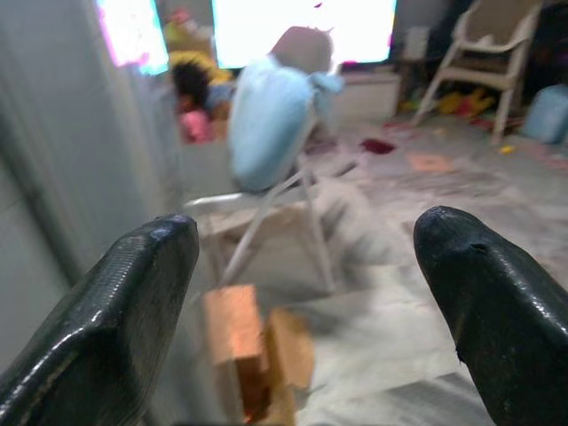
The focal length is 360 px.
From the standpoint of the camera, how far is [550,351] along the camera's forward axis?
6.0 cm

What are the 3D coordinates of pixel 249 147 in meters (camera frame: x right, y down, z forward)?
(-0.083, -0.148, 0.835)

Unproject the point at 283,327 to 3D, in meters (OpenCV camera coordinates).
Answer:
(-0.006, 0.298, 0.933)

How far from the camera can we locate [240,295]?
2.828 feet

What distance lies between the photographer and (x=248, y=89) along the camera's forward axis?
0.954 metres

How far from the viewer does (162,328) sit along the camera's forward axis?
0.077 m

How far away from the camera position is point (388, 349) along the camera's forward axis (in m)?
0.953

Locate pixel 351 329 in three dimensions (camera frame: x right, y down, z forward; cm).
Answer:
(18.2, 32.8, 100.3)

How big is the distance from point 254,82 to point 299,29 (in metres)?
0.192

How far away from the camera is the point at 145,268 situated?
0.069 m

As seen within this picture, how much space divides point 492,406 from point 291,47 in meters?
1.012

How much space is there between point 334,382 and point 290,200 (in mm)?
461

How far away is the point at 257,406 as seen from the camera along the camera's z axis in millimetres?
814

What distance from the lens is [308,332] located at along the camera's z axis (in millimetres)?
993

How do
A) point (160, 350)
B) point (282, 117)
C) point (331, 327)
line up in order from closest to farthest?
1. point (160, 350)
2. point (282, 117)
3. point (331, 327)

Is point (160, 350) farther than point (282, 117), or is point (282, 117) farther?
point (282, 117)

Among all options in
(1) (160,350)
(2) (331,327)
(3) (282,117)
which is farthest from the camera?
(2) (331,327)

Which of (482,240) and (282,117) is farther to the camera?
(282,117)

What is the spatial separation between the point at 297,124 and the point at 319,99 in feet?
0.248

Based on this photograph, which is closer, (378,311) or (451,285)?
(451,285)

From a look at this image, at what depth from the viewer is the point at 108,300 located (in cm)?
6.0

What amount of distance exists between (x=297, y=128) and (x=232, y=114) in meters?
0.330

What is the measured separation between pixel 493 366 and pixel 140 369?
6.7 centimetres
